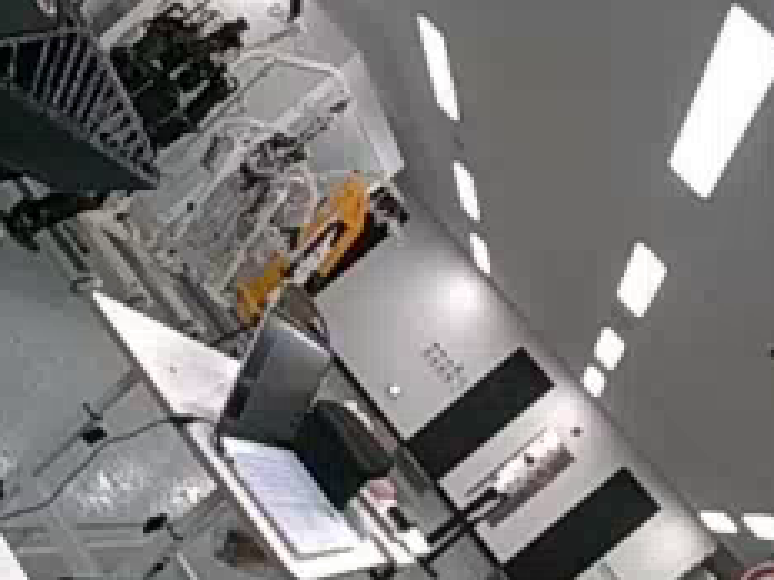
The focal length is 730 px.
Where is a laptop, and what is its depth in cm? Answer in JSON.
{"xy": [285, 368], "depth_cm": 131.7}
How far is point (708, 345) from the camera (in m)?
5.059
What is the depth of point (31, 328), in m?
2.745
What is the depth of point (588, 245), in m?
5.696
